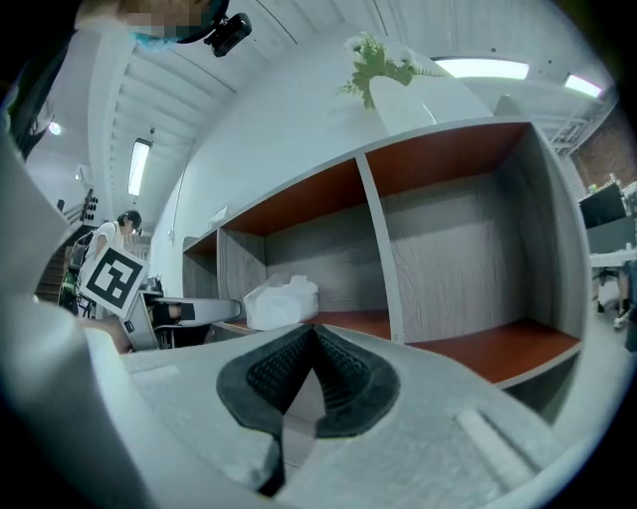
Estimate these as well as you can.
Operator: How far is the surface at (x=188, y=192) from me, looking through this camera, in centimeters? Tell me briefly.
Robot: The range from the camera to the surface at (x=188, y=192) is 87.8 centimeters.
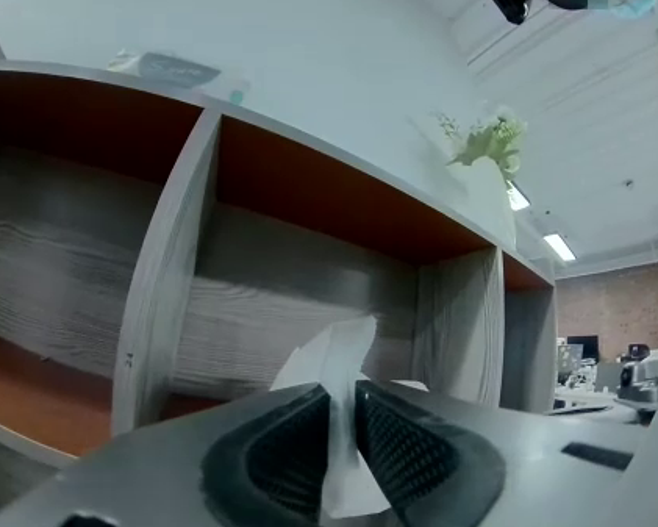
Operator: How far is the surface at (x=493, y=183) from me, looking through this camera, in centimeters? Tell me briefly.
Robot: The range from the camera to the surface at (x=493, y=183) is 34.4 centimeters.
